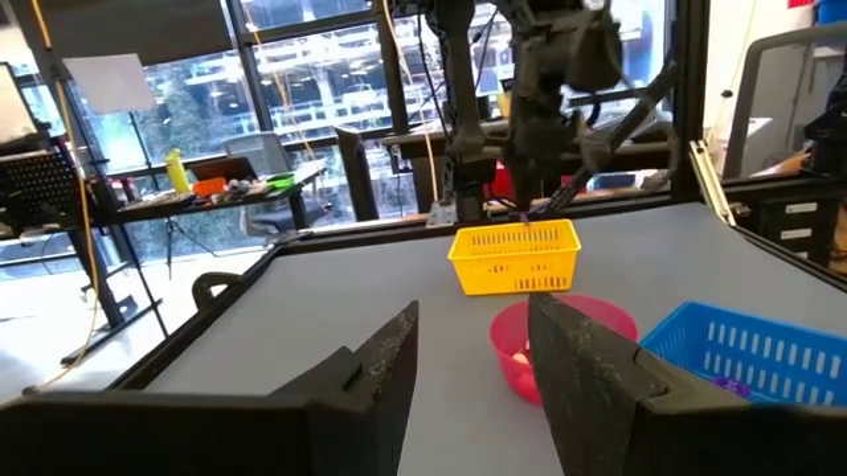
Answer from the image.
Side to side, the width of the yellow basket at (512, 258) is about 14.4cm.
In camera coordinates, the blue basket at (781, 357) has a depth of 29.7cm.
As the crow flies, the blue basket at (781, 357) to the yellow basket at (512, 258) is 26.2cm.
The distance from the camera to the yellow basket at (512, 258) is 50.4cm.
